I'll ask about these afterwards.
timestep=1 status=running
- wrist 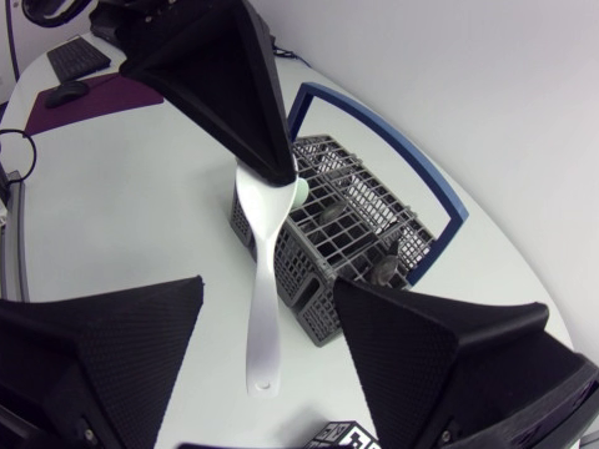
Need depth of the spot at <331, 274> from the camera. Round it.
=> Approximately 24 centimetres.
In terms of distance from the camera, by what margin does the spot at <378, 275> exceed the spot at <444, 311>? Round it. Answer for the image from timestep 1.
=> Just about 17 centimetres.
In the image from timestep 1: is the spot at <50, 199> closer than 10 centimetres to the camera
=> No.
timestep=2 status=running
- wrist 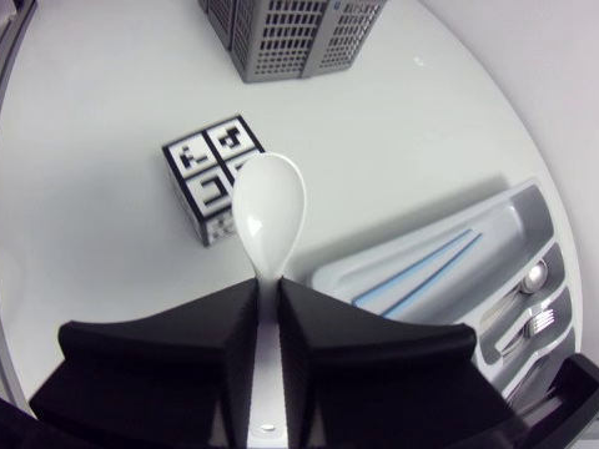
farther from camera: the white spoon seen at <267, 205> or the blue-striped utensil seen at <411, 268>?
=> I think the blue-striped utensil.
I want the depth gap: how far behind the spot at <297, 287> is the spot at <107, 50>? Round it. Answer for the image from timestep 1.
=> That's about 40 centimetres.
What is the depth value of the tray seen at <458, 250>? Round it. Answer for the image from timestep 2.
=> Roughly 27 centimetres.
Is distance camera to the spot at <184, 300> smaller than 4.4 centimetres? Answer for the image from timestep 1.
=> No.
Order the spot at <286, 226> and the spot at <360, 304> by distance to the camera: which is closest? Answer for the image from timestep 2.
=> The spot at <286, 226> is the nearer one.
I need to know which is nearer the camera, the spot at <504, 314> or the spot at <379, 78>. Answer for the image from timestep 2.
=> Pretty sure it's the spot at <504, 314>.
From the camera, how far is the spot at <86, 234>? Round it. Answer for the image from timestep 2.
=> The depth is 18 centimetres.
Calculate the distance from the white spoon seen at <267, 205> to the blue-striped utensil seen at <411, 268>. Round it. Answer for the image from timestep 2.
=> I get 20 centimetres.
